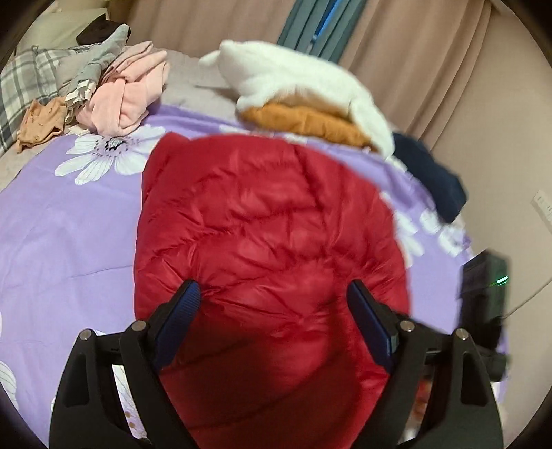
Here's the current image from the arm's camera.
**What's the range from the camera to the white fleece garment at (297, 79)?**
39.6 cm

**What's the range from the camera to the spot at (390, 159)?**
50.6 cm

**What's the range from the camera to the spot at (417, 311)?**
27.8 cm

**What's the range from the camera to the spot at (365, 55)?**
85.6 cm

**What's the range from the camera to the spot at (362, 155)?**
47.7 cm

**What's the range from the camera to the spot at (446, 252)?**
45.4 cm

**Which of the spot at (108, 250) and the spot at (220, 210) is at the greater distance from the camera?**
The spot at (108, 250)

